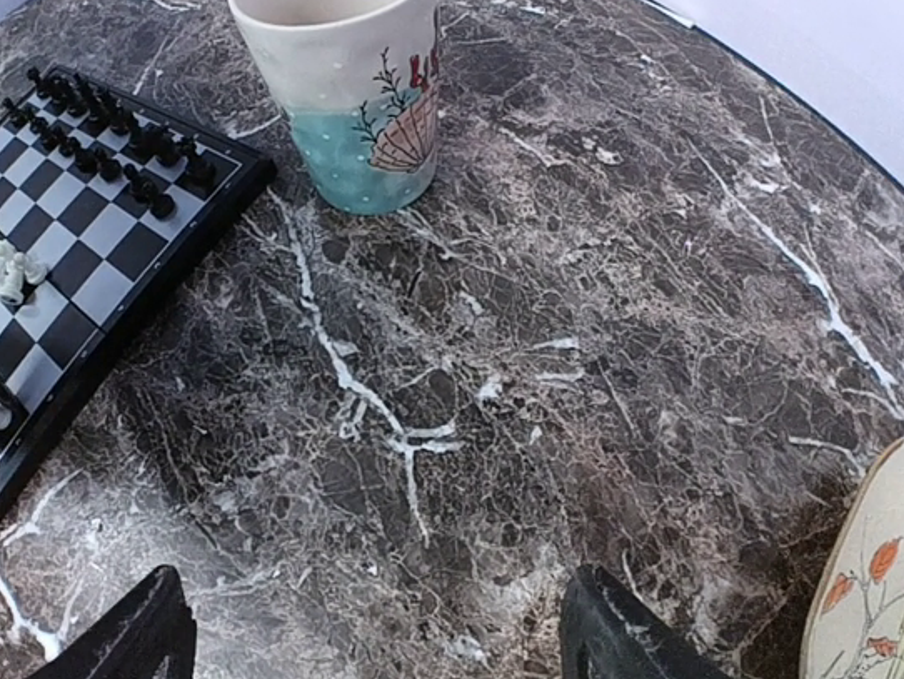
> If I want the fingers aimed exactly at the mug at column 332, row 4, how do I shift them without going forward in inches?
left: 0.9in, then up: 4.5in
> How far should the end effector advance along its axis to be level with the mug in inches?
about 9.5in
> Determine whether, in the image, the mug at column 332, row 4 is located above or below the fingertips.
above
